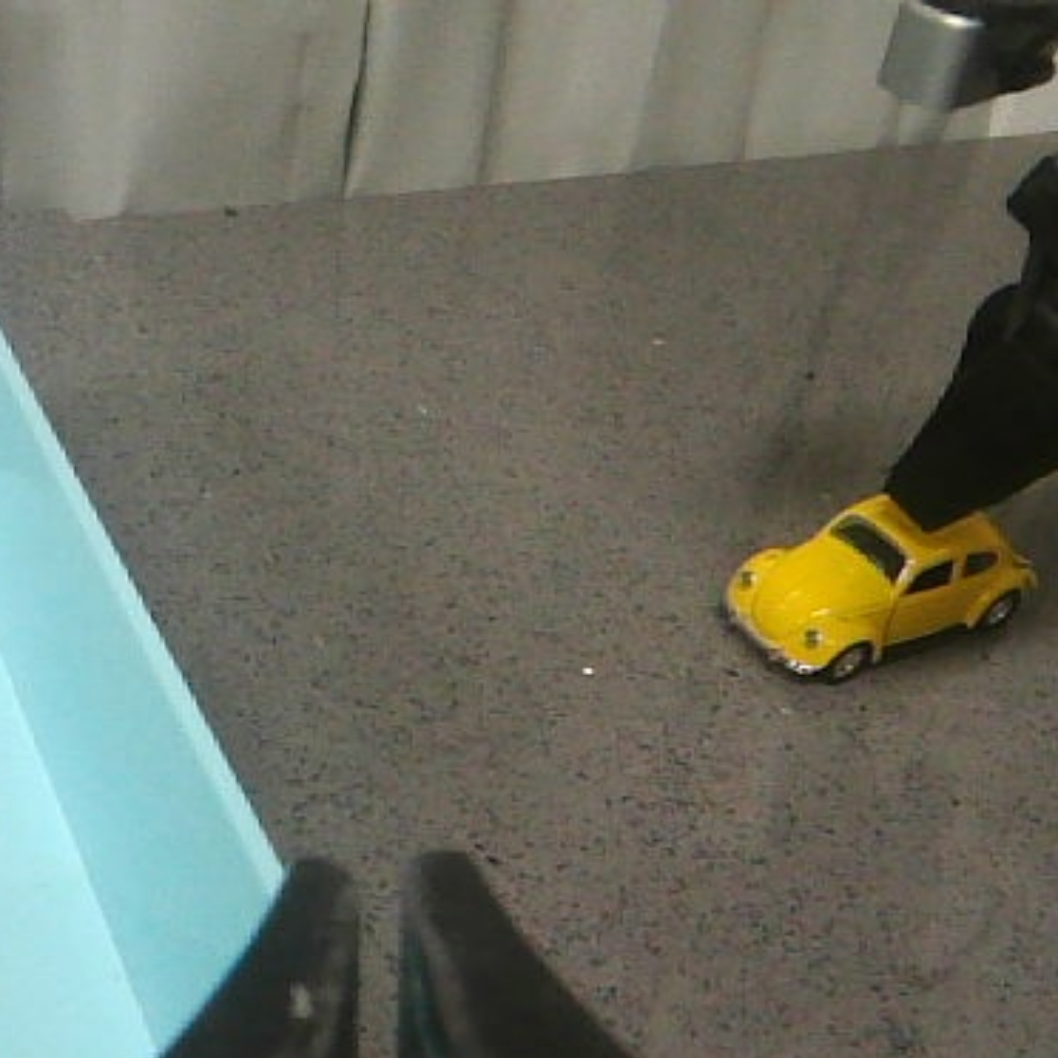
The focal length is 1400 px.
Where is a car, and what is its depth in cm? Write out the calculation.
Position in the image: (871, 584)
Edge pixels: (739, 630), (1002, 538)
Span in pixels = √((1002 − 739)² + (630 − 538)²) = 279 px
True span ≈ 9.2 cm
Distance from the camera = focal length × true span ÷ span in pixels = 1400 × 9.2 ÷ 279 = 46.2 cm
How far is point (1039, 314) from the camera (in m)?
0.368
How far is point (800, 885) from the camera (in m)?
0.388
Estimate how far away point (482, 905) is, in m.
0.102
